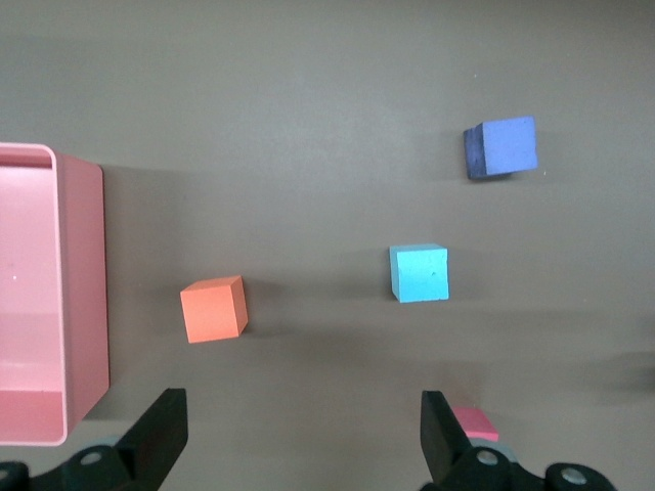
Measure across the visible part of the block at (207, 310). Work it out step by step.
True size ≈ 7.4 cm
Endpoints: (183, 314), (245, 305)
Size in pixels = √((245 - 183)² + (314 - 305)²) = 63 px
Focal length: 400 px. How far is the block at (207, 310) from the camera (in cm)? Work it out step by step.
Distance = focal length · true size / size in pixels = 400 · 7.4 / 63 = 47.0 cm
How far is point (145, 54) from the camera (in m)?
0.483
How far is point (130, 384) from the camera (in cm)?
53.0
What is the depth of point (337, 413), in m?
0.539
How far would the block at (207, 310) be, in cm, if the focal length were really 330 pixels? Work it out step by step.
Distance = focal length · true size / size in pixels = 330 · 7.4 / 63 = 38.8 cm
